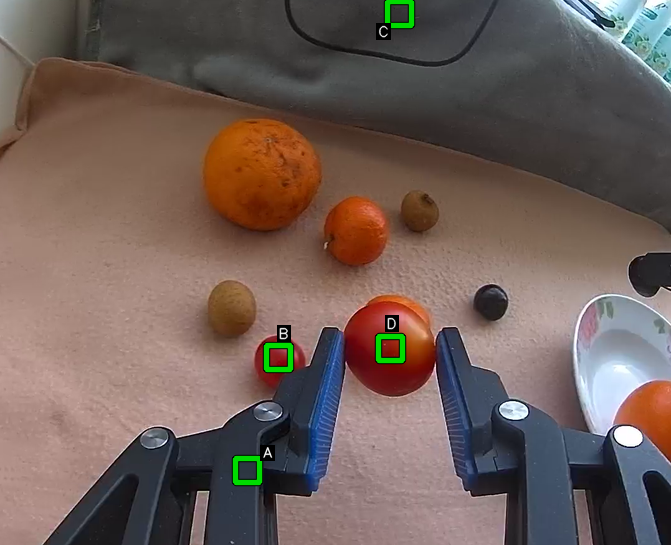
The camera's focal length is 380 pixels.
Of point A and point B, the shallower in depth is point A.
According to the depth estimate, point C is 23.9 centimeters from the camera.
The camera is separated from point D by 11.6 centimeters.
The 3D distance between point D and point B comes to 7.1 centimeters.
